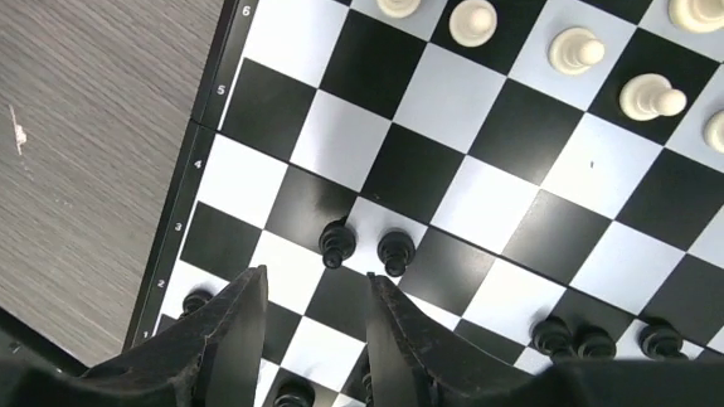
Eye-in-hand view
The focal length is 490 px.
**Question:** Suppose the image were accidentally flipped top-to-bottom. On which side of centre would the small black-and-white checked chessboard near (543, 203) then be, right or left?
a: right
b: left
**Answer:** a

**Question:** Moving the white pawn near (650, 98) which way, right or left, would make it more off-centre in the picture?
a: left
b: right
**Answer:** b

**Question:** Moving sideways, through which edge could the white pawn near (650, 98) leave the frame only after the longer trip: right or left?
a: right
b: left
**Answer:** b

